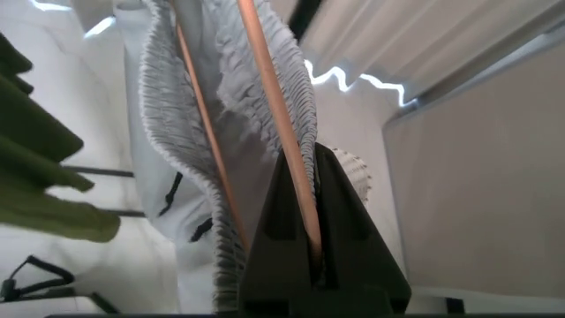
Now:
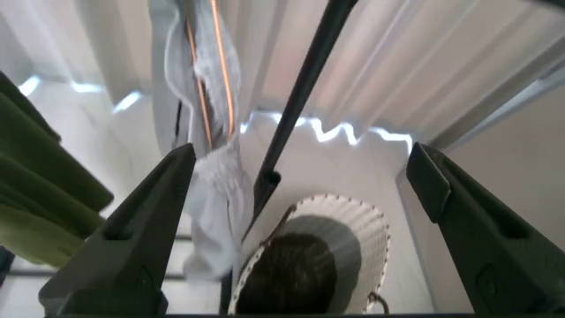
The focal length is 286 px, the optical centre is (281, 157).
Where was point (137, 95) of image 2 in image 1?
[110, 21]
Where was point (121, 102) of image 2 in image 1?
[93, 28]
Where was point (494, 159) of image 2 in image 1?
[483, 116]
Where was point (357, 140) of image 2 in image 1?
[349, 87]
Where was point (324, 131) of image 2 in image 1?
[314, 75]
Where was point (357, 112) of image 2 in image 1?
[350, 58]
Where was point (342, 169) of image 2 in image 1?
[330, 116]
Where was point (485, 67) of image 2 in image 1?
[493, 16]
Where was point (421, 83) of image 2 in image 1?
[422, 29]
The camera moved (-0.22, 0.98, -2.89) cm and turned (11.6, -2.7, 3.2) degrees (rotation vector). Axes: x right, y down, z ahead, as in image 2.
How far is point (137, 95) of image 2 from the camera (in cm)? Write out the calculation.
Match in image 1: (110, 21)
Lens distortion: small
Without the rotation = (110, 21) rotated by (-11.6, 2.7, -3.2) degrees = (133, 97)
Shift in x = 133 − 137 = -4 px, too small to triangulate
Depth by eye ≈ 135.1 cm
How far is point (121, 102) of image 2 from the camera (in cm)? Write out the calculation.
Match in image 1: (93, 28)
Lens distortion: small
Without the rotation = (93, 28) rotated by (-11.6, 2.7, -3.2) degrees = (118, 104)
Shift in x = 118 − 121 = -3 px, too small to triangulate
Depth by eye ≈ 131.2 cm
